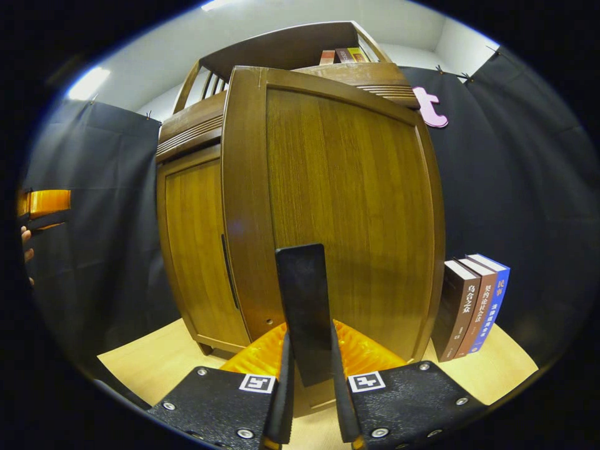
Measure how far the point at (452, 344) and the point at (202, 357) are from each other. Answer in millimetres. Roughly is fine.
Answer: My estimate is 676 mm.
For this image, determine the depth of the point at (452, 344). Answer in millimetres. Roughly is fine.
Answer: Depth: 271 mm.
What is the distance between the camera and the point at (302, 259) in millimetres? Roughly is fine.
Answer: Estimated at 121 mm.
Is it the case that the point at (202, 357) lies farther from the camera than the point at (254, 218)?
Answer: yes
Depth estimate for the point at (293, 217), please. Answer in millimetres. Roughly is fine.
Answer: That's 163 mm.
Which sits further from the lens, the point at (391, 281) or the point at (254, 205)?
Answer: The point at (391, 281) is further.
